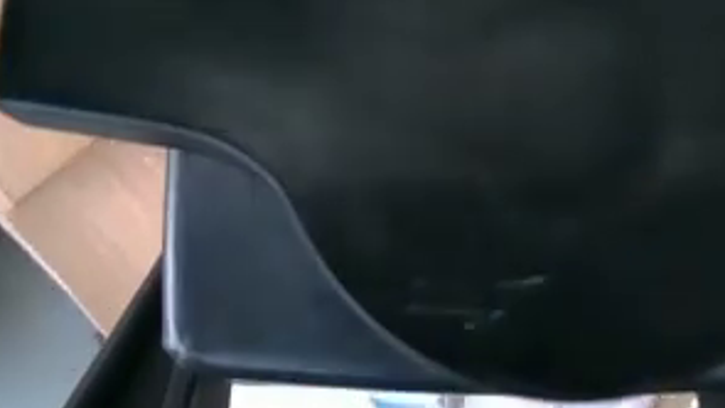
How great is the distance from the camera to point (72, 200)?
75.5 centimetres

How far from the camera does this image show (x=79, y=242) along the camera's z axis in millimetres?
711

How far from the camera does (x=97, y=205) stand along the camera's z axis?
73.8 cm

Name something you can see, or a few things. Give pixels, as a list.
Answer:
- bottle (556,111)

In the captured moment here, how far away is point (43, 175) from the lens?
777 mm

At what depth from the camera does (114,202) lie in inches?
28.89

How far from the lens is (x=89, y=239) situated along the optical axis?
2.326 ft
